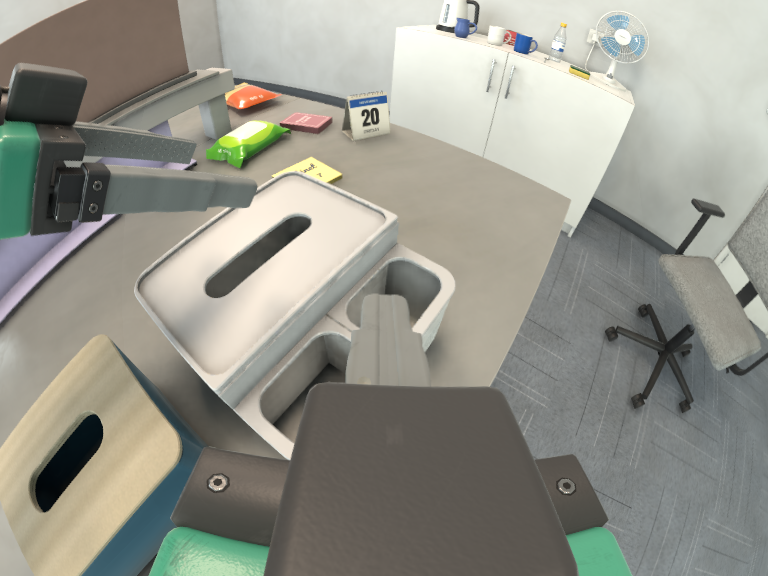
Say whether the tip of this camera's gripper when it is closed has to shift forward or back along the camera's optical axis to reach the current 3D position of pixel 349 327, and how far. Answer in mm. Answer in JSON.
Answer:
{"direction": "forward", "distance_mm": 54}

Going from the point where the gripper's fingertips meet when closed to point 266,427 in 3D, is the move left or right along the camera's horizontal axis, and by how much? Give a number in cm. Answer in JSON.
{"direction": "left", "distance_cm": 6.9}

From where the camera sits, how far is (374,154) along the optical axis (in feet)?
1.728

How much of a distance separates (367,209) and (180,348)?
0.173 metres

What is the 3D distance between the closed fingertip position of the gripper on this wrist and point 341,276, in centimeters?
6.3

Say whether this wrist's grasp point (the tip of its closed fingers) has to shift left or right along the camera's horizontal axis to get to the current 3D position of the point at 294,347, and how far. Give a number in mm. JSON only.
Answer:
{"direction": "left", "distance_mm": 58}

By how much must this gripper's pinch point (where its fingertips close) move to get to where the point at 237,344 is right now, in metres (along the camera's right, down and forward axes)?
(-0.086, 0.022, 0.013)

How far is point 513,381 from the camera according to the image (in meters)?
1.083

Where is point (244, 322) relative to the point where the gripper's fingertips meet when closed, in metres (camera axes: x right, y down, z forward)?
(-0.085, 0.010, 0.023)

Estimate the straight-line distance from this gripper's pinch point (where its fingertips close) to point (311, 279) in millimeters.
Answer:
69

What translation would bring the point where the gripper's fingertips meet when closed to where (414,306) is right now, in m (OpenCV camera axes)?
(0.028, 0.006, 0.143)

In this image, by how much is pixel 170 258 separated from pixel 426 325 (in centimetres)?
19.9

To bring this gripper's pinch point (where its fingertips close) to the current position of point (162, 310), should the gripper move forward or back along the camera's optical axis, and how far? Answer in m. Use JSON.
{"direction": "forward", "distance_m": 0.023}

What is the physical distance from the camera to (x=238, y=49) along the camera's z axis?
258.6cm

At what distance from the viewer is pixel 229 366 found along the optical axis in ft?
0.566

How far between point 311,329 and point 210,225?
4.84 inches

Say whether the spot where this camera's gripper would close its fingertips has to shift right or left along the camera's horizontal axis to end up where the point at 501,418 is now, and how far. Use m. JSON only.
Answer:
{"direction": "right", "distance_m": 0.016}

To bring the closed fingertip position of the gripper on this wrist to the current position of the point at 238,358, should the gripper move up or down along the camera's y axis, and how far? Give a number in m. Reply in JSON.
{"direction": "down", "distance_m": 0.029}

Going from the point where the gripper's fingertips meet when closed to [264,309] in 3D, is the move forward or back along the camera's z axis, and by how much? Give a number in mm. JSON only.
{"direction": "forward", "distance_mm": 30}

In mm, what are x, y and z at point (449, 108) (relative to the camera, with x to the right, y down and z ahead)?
(337, -922, 1523)
